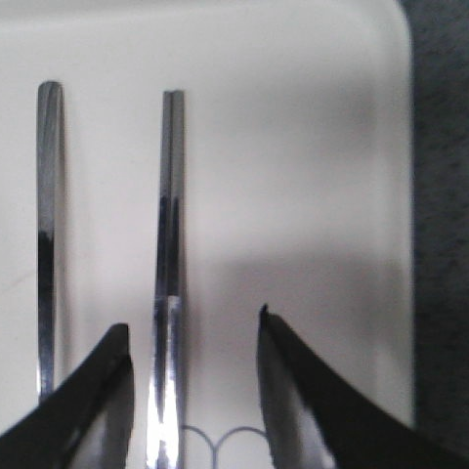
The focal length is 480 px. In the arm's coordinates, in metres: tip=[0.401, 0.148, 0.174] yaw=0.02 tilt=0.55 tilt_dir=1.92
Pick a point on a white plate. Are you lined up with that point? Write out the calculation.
White plate: at (294, 85)
Where the gripper would land: (228, 336)
Error right in the image ≈ 0.027 m
Error up in the image ≈ 0.088 m
Image right, in the arm's axes = (cos(yaw), sin(yaw)) = (cos(0.02), sin(0.02)) = (1.000, 0.020)
Image up, in the arm's axes = (-sin(yaw), cos(yaw)) = (-0.020, 1.000)
Move = error right × image right + error up × image up = 0.027 × (1.000, 0.020) + 0.088 × (-0.020, 1.000) = (0.025, 0.089) m
Goal = tip + move = (0.401, 0.148) + (0.025, 0.089) = (0.426, 0.237) m
Length of the move = √(0.025² + 0.089²) = 0.092 m
Lined up (within 0.02 m)? 0.092 ≥ 0.02, so no
